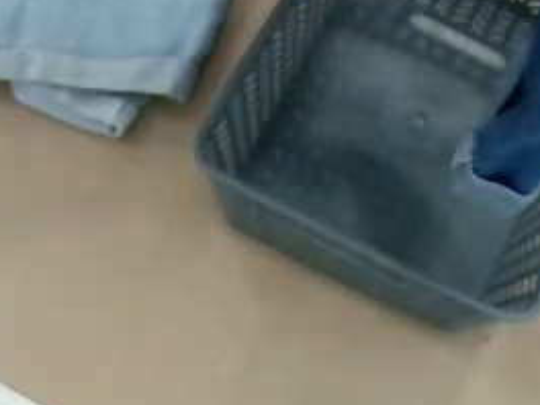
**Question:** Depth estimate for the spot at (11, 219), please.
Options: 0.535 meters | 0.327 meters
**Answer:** 0.535 meters

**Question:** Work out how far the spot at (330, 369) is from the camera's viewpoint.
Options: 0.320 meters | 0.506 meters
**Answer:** 0.506 meters

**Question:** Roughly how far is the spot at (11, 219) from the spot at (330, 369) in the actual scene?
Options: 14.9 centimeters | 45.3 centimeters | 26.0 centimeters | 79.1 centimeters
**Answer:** 26.0 centimeters

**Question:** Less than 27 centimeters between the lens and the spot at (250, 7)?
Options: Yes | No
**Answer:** No

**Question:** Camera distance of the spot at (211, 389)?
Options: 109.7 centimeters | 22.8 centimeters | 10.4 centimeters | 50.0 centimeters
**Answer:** 50.0 centimeters

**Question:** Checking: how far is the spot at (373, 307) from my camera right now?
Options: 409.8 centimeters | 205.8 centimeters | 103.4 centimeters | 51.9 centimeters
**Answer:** 51.9 centimeters

